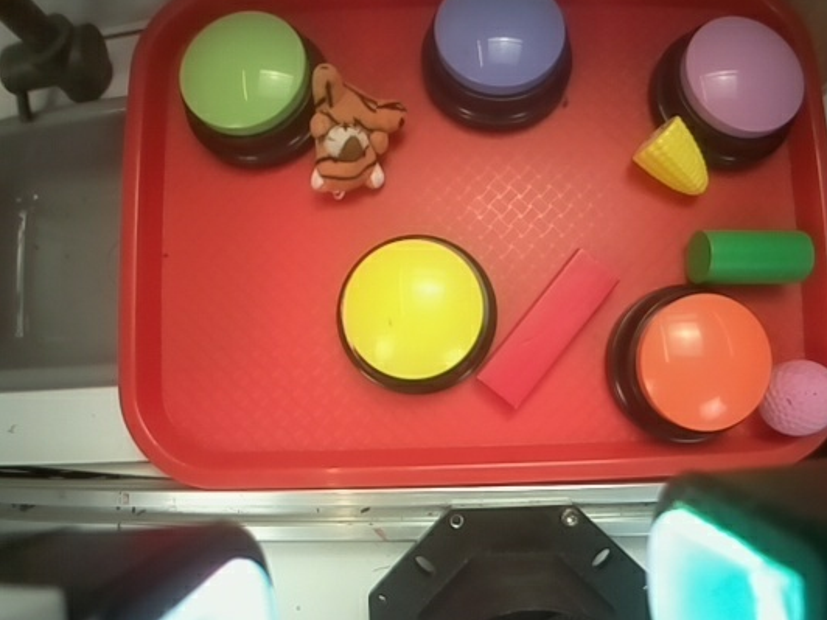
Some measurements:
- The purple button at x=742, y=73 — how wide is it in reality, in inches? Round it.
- 3 in
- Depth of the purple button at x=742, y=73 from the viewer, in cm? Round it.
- 26 cm
